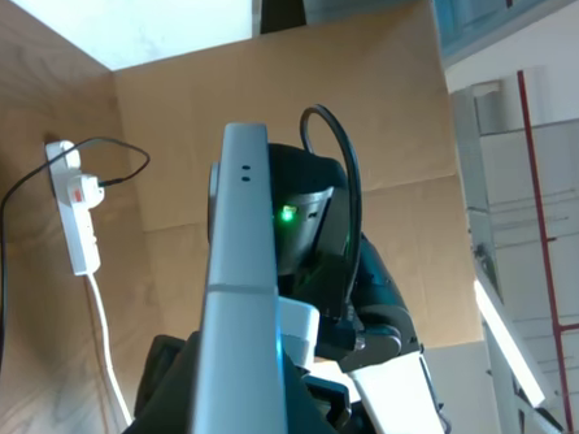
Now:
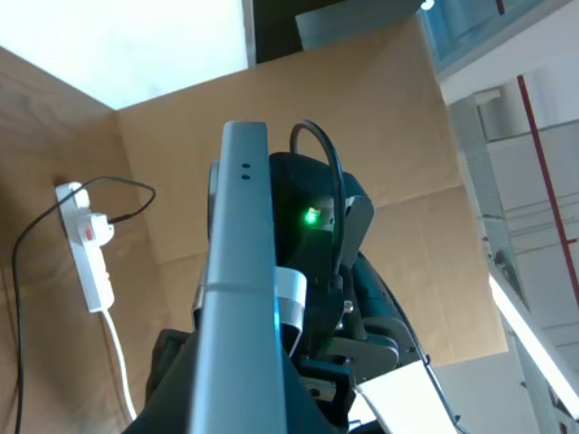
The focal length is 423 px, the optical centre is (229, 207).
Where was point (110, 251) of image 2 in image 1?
[99, 215]
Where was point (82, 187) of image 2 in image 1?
[74, 147]
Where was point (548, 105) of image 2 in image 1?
[545, 103]
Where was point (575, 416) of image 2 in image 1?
[534, 405]
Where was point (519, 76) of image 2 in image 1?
[520, 71]
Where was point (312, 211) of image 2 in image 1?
moved
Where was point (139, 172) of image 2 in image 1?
[132, 137]
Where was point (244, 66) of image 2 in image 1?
[248, 36]
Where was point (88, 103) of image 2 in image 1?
[84, 60]
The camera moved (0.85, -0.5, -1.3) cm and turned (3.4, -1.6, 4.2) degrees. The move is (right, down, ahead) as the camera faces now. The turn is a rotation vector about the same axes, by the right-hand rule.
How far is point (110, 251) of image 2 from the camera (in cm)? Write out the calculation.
Same point in image 1: (99, 215)
Lens distortion: small
Without the rotation = (99, 215) rotated by (-3.4, 1.6, -4.2) degrees = (113, 249)
Shift in x = 113 − 110 = 3 px, too small to triangulate
Depth by eye ≈ 82.0 cm
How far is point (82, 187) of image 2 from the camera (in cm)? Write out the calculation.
Same point in image 1: (74, 147)
Lens distortion: small
Without the rotation = (74, 147) rotated by (-3.4, 1.6, -4.2) degrees = (85, 184)
Shift in x = 85 − 82 = 3 px, too small to triangulate
Depth by eye ≈ 68.4 cm
